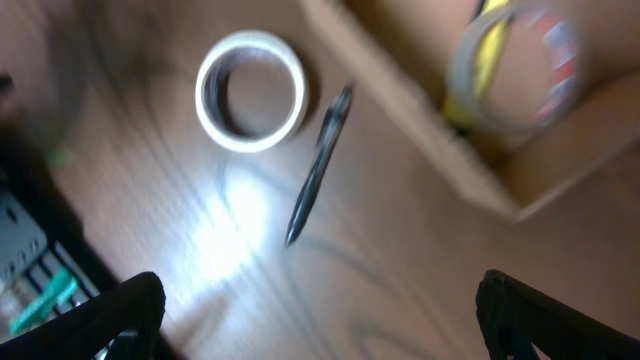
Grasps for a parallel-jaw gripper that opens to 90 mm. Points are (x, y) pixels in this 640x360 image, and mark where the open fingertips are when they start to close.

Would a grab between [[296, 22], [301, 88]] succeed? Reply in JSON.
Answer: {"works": false, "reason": "finger_hits_object"}

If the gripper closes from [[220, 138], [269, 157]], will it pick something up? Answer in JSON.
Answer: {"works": false, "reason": "finger_hits_object"}

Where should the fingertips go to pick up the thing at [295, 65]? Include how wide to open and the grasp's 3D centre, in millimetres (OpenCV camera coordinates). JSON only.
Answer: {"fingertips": [[266, 76], [286, 33]], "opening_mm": 38, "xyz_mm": [-34, -103, 270]}

